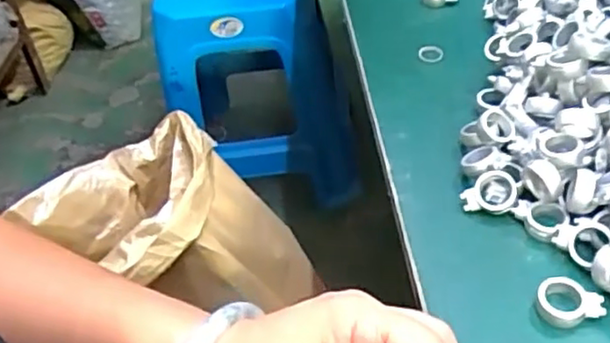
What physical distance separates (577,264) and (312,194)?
0.986 m

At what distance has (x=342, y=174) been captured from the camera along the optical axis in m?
1.311

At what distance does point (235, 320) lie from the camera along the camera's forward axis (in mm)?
295

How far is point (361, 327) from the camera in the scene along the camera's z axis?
0.272 m

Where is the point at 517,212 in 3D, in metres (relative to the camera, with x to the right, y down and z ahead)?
(0.131, 0.026, 0.385)

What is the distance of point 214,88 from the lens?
1.706 metres

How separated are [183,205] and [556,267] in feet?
1.254

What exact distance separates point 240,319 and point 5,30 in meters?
1.634

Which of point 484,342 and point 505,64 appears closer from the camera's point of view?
point 484,342

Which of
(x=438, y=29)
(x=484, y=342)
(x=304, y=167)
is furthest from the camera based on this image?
(x=304, y=167)

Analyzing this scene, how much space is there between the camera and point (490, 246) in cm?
37.9

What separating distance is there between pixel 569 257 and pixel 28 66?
5.777ft

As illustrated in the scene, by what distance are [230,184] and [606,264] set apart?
561mm

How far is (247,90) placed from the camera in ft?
5.488

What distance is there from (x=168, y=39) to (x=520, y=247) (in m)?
0.943

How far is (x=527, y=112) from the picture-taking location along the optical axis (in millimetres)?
417

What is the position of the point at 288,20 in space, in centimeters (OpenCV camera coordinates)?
(-2.9, -27.3, 114.0)

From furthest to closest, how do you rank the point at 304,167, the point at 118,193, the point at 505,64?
1. the point at 304,167
2. the point at 118,193
3. the point at 505,64

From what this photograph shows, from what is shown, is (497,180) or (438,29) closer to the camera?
(497,180)

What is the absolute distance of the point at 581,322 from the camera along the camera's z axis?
32.9 centimetres

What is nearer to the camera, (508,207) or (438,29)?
(508,207)

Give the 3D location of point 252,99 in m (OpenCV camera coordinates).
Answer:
(-0.135, -0.190, 1.676)

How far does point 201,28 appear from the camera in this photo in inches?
45.89
